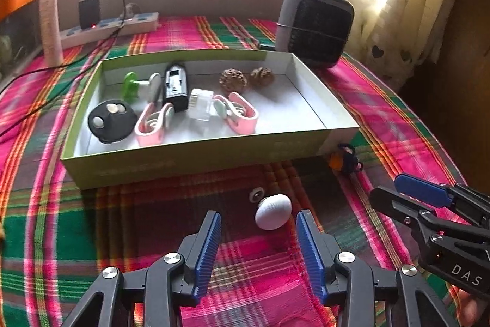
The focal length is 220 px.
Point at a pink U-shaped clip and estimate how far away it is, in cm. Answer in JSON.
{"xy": [241, 117], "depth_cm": 17.8}
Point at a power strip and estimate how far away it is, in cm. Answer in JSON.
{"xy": [141, 23], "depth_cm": 30.4}
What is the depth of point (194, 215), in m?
0.136
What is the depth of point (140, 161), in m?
0.124
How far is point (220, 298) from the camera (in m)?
0.106
